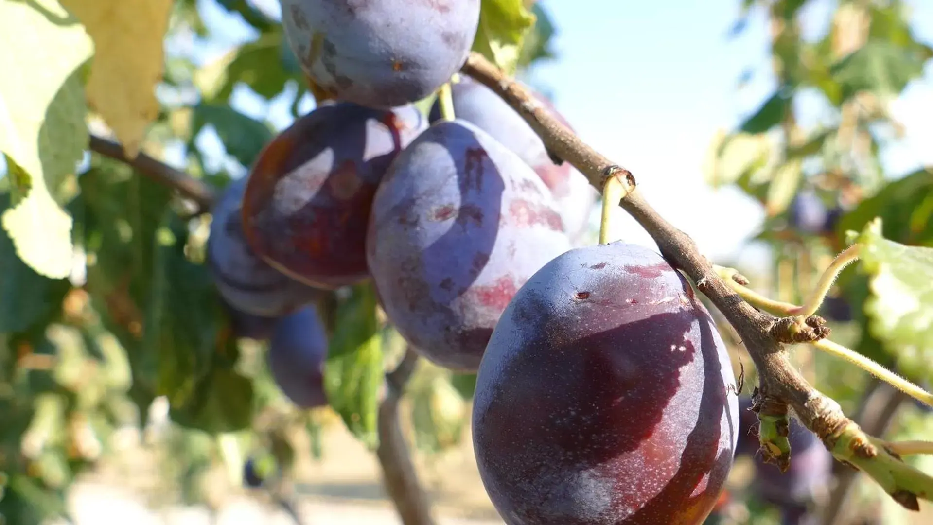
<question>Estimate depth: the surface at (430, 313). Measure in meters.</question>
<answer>0.221 m</answer>
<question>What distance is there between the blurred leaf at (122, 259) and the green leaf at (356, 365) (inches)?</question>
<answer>4.4 in</answer>
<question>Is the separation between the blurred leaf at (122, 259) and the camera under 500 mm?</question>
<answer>yes</answer>
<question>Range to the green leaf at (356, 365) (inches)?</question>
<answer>11.3 in</answer>
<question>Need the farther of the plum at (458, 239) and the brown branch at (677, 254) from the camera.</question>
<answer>the plum</answer>
